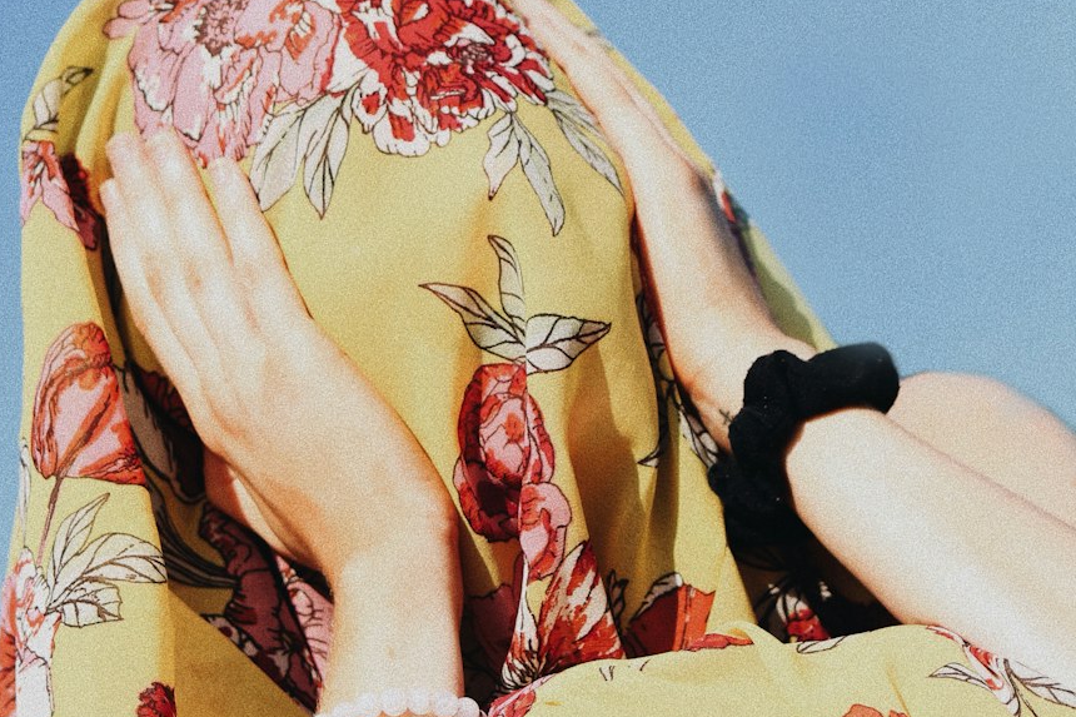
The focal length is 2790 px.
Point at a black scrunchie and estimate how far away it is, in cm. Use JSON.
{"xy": [771, 441], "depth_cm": 99.5}
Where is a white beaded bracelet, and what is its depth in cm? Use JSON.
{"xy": [364, 715], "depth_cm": 92.2}
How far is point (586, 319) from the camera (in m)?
0.98
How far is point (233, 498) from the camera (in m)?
1.04
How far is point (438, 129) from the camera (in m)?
1.01
